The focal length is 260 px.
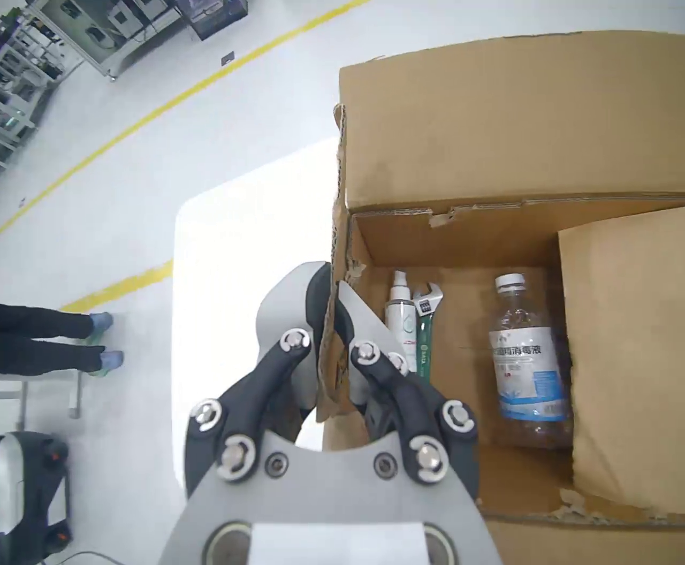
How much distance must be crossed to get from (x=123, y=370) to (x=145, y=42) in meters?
3.143

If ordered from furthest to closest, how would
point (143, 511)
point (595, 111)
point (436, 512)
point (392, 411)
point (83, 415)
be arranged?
point (83, 415) → point (143, 511) → point (595, 111) → point (392, 411) → point (436, 512)

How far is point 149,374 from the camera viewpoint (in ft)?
4.182

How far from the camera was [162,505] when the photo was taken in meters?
1.071

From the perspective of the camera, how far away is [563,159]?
0.185m

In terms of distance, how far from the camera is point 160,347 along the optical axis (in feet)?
4.266

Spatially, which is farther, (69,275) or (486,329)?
(69,275)

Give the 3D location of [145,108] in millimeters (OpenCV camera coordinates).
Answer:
(-1541, -1442, 1965)

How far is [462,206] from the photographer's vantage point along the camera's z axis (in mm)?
211

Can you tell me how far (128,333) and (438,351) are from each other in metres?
1.686

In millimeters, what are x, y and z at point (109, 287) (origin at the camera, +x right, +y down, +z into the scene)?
(-1407, 13, 1543)

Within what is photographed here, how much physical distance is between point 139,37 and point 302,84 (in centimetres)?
202.3

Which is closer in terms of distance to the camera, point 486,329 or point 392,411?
point 392,411

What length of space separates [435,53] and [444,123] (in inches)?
2.45

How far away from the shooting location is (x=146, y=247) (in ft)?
5.000

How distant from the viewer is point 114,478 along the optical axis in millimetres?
1180

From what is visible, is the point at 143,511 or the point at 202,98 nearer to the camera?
the point at 143,511

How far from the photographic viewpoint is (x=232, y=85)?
5.494ft

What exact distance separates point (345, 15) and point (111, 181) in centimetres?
202.2

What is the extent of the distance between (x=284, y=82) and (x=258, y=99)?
19.6 cm

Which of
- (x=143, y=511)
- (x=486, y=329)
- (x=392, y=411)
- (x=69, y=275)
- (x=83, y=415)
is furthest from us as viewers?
(x=69, y=275)

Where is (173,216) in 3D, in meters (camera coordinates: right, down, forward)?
(-0.973, -0.412, 1.516)

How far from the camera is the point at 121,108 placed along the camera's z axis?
2104 millimetres
